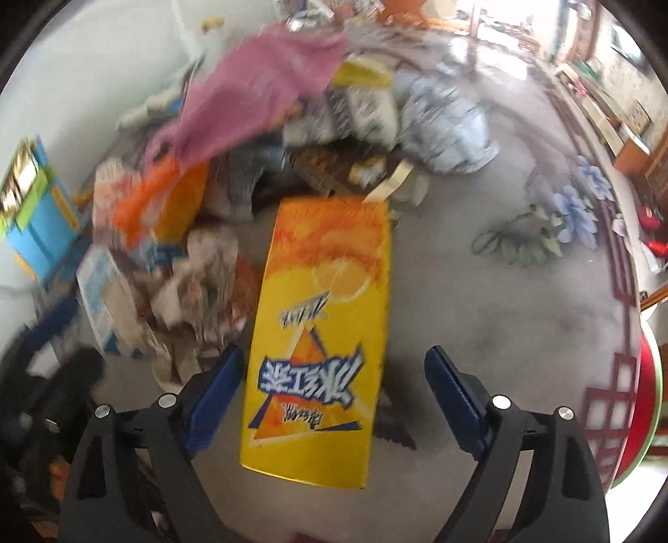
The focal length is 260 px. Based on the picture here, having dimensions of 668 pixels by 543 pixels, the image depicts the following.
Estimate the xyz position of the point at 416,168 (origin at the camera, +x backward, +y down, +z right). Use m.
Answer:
(-0.173, -0.085, 0.062)

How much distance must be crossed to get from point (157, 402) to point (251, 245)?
0.123 metres

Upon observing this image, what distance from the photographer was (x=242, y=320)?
0.393ft

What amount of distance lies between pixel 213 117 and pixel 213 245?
0.224 ft

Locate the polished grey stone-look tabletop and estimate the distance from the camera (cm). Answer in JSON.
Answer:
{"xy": [522, 334], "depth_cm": 11.8}

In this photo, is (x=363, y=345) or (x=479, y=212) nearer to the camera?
(x=363, y=345)

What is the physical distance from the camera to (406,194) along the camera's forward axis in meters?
0.152

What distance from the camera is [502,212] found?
149 millimetres

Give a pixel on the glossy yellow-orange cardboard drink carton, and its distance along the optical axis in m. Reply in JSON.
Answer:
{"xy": [322, 334], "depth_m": 0.103}

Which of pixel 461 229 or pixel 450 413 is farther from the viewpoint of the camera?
pixel 461 229

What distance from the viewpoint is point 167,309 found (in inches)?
4.38

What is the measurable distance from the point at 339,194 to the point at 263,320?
0.273 ft

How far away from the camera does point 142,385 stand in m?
0.142

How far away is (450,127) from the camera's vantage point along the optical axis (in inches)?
4.88

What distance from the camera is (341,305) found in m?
0.106

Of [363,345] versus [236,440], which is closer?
[363,345]

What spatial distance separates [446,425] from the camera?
110 mm

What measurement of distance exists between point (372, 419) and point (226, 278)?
91 mm

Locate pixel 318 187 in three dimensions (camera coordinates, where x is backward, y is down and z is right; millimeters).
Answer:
(-158, -60, -10)
